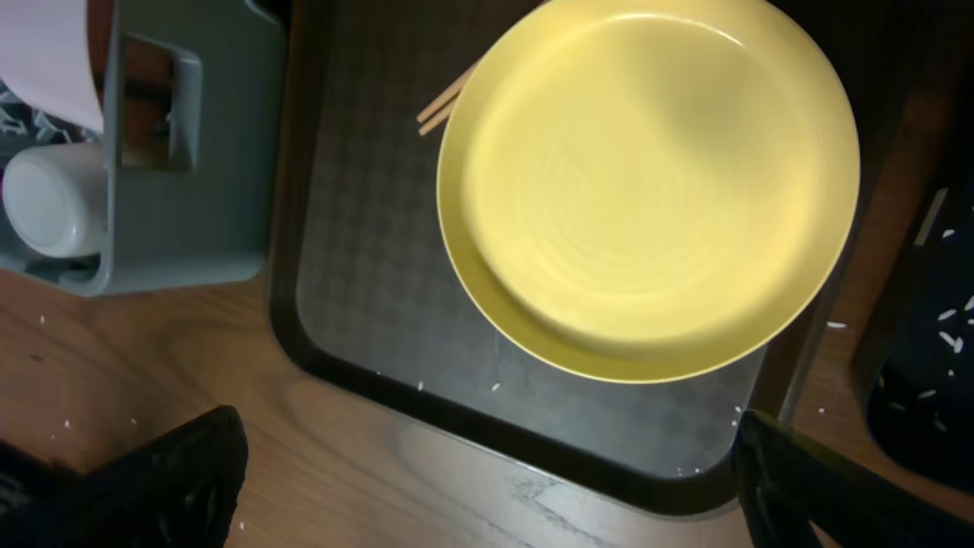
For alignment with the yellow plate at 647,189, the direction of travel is right.
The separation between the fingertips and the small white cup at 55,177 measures 26.7 centimeters.
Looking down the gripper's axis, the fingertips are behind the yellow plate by 16.4 centimeters.
